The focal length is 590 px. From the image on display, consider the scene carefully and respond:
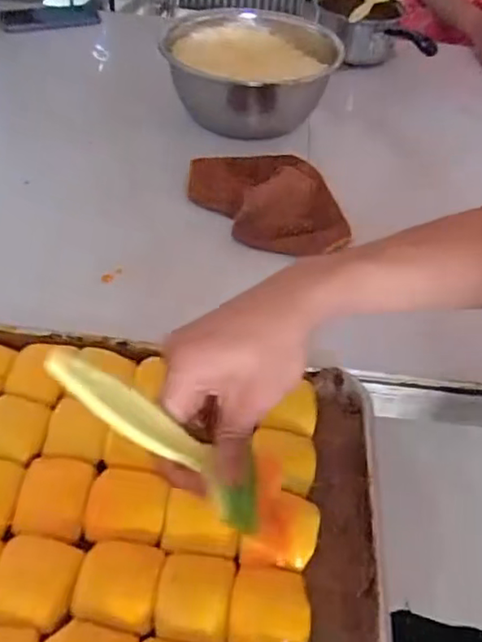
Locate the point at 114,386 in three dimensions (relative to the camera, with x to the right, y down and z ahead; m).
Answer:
(-0.058, 0.028, 0.278)

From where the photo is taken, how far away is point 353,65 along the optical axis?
957mm

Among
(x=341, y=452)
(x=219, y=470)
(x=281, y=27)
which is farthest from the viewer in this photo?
(x=281, y=27)

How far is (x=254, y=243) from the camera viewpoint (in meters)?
0.625

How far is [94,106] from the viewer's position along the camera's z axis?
0.884m

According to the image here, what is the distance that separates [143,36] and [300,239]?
0.709 metres

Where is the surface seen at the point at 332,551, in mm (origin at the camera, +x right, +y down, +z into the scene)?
(60, 148, 414)

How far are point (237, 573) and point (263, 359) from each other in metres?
0.152

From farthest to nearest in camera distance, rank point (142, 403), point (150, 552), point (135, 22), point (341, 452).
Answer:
point (135, 22)
point (341, 452)
point (150, 552)
point (142, 403)

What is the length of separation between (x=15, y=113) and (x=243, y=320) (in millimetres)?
746

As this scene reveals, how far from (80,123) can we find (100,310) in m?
0.301

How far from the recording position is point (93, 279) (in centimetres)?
95.7

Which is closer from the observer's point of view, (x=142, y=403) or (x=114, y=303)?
(x=142, y=403)

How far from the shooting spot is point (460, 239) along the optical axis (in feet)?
1.226

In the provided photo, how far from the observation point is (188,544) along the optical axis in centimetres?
40.7

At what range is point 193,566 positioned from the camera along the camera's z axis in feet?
1.307

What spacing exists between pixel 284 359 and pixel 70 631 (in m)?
0.201

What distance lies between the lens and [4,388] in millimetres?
473

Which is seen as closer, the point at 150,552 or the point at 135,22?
the point at 150,552

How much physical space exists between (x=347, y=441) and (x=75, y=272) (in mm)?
627

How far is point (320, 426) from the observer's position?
0.471m

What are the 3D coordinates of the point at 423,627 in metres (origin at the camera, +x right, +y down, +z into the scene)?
(0.144, 0.236, 0.502)

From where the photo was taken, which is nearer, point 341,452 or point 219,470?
point 219,470
